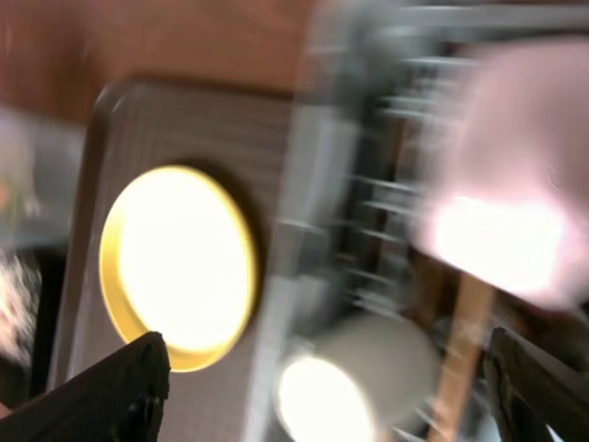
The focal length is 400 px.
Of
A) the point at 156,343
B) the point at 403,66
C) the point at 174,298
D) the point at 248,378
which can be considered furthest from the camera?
the point at 174,298

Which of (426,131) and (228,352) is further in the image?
(228,352)

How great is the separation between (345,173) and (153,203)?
0.23 meters

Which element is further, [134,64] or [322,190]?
[134,64]

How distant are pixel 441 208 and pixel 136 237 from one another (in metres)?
0.34

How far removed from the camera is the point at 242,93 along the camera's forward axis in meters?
0.36

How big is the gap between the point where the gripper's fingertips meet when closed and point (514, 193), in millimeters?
98

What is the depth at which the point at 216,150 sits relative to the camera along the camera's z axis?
0.37 m

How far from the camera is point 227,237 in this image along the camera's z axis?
1.180ft

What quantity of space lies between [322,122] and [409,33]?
8.0cm

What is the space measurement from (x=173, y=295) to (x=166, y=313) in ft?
0.07

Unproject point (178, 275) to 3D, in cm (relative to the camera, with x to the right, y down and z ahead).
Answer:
(-11.1, 5.3, 39.2)

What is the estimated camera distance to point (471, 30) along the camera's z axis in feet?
0.70

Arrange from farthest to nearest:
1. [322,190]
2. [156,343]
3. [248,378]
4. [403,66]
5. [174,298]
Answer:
1. [174,298]
2. [248,378]
3. [403,66]
4. [322,190]
5. [156,343]

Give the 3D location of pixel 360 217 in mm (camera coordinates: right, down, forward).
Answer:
(47, -2, 283)

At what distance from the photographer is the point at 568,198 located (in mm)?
139

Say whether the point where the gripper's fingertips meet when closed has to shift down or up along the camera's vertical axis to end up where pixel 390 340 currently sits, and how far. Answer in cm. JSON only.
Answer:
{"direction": "down", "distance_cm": 3.9}

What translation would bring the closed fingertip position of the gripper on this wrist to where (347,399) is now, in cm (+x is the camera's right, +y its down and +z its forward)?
(2.1, 5.6, 10.5)

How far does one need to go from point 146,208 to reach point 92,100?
15.5 cm

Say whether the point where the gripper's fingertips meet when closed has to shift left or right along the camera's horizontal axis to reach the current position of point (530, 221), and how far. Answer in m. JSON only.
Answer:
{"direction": "right", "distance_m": 0.081}

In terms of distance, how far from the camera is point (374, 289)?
284 millimetres

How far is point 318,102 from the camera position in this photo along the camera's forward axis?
0.22 metres

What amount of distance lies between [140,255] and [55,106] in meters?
0.23

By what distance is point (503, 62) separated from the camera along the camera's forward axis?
0.15m

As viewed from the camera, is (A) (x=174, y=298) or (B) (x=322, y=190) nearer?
(B) (x=322, y=190)

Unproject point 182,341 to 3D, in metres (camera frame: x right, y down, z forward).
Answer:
(-0.108, 0.117, 0.391)

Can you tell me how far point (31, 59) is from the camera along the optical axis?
0.51m
